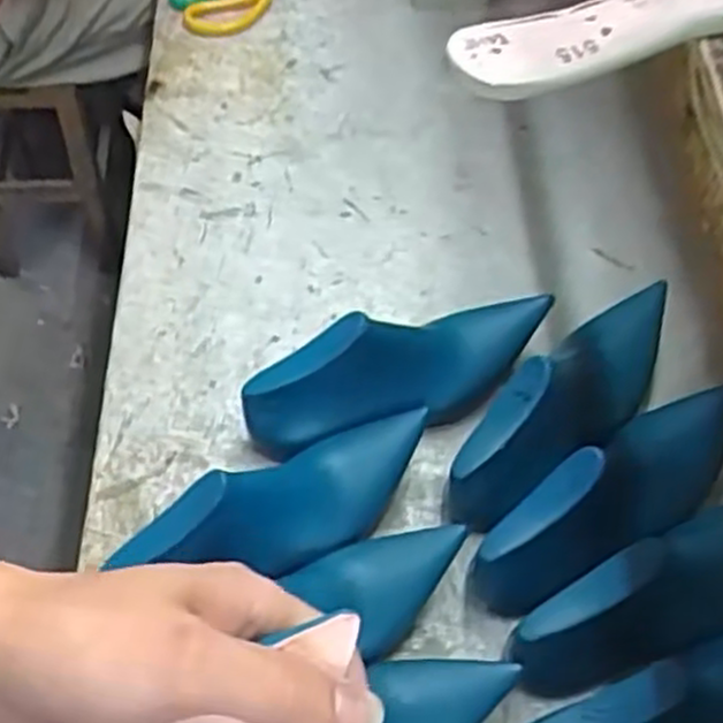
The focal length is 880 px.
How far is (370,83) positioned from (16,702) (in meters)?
0.808

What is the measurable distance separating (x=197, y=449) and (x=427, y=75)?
1.542ft

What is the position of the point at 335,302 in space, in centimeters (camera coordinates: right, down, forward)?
(-2.4, -5.0, 78.1)

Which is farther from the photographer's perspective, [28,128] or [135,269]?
[28,128]

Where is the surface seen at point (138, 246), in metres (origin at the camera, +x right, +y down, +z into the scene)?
(-0.200, -0.101, 0.785)

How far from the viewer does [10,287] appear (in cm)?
157.0

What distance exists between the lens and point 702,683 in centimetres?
51.9

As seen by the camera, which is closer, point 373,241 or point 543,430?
point 543,430

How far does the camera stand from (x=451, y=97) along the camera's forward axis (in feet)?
3.019

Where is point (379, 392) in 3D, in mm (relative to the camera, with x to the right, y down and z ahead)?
(13, 24, 666)

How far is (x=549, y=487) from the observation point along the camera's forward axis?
58.3 cm

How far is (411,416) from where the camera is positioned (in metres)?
0.659

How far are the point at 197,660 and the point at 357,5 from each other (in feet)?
3.100

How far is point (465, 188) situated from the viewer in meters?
0.895

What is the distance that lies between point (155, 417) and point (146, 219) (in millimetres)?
213

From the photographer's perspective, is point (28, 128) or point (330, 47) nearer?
point (330, 47)

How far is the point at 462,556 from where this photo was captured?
0.618m

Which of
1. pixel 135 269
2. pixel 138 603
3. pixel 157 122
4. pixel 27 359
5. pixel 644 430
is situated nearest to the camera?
pixel 138 603

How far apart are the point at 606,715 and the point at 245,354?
402 millimetres

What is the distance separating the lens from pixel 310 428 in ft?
2.153

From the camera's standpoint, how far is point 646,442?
677mm

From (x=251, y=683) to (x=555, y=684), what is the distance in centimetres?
38.5

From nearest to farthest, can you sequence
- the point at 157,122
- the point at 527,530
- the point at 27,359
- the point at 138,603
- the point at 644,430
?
1. the point at 138,603
2. the point at 527,530
3. the point at 644,430
4. the point at 157,122
5. the point at 27,359
